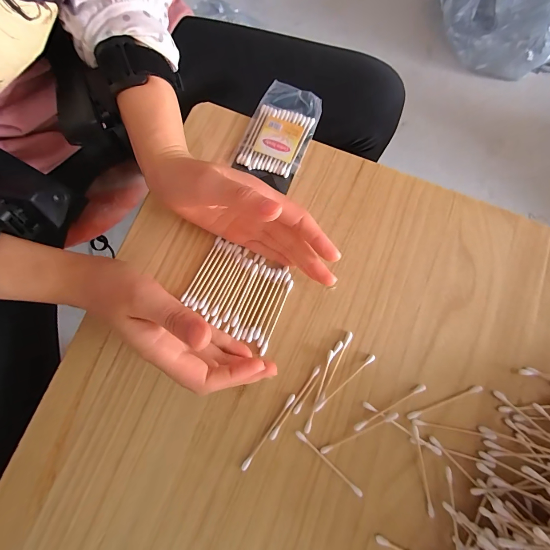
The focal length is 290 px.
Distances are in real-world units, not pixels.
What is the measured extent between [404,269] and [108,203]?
0.36 metres

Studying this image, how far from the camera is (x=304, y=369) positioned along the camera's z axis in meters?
0.26

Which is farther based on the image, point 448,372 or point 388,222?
point 388,222

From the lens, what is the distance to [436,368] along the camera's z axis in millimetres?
259

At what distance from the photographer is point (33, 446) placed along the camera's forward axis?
0.24 metres

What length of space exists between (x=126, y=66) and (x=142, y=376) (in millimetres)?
245

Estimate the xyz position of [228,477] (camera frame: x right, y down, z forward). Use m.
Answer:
(-0.038, 0.166, 0.239)

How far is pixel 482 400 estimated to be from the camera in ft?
0.84

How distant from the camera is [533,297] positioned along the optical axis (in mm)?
275

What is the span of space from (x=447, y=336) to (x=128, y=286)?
26.7 centimetres

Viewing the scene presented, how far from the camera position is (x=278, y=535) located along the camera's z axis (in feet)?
0.76

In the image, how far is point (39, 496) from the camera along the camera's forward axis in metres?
0.23

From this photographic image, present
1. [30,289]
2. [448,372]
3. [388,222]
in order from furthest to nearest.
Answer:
[388,222]
[448,372]
[30,289]

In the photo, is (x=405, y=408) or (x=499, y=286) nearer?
(x=405, y=408)

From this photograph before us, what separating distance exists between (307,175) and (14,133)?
0.26 metres

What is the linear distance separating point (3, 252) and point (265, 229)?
0.612 feet

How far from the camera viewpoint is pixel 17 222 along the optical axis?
216 mm

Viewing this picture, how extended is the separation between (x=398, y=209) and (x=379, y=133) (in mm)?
183

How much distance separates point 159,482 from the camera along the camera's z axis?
0.24 m

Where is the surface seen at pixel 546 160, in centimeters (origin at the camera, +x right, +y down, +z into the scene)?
(89.9, -37.9, 96.4)

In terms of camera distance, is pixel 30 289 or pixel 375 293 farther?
pixel 375 293

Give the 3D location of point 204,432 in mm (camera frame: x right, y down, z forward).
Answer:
(-60, 133, 245)

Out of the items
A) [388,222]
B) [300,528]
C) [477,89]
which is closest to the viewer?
[300,528]
